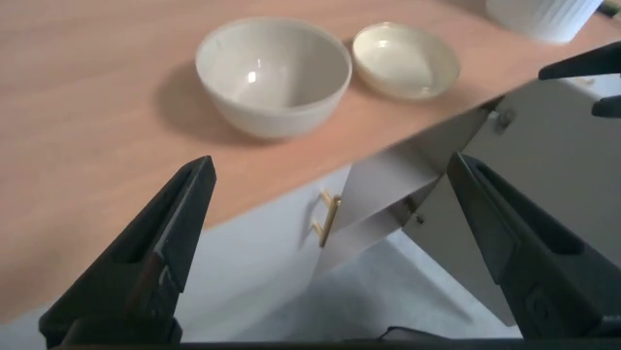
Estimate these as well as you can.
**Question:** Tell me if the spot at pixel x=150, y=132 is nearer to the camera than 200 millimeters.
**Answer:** No

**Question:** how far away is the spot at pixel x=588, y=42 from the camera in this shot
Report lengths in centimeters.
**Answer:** About 57.0 centimeters

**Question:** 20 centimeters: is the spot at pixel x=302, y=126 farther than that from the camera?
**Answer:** Yes

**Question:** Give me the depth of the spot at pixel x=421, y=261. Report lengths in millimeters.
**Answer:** About 1144 millimeters

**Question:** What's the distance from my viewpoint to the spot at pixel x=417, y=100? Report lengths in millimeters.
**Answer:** About 394 millimeters

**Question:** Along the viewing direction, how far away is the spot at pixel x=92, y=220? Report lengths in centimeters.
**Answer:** About 26.7 centimeters

